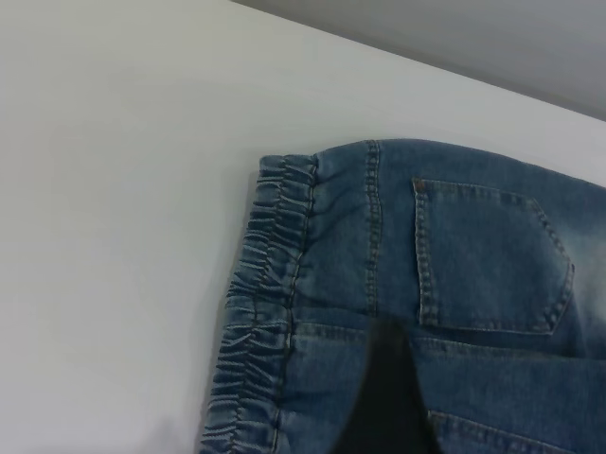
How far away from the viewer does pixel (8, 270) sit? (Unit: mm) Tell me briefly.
Pixel (8, 270) sits 351 mm from the camera.
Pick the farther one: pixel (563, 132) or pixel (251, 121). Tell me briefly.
In this photo, of pixel (563, 132) and pixel (251, 121), the more distant one is pixel (563, 132).
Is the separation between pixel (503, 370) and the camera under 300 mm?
No.
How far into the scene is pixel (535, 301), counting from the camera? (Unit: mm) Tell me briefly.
In this image, the depth of pixel (535, 301) is roughly 442 mm.
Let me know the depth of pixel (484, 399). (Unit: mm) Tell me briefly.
Pixel (484, 399) has a depth from the camera of 386 mm.
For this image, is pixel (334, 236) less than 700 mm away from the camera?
Yes.
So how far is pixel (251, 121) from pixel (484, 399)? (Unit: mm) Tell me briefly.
The distance of pixel (251, 121) from pixel (484, 399) is about 261 mm.
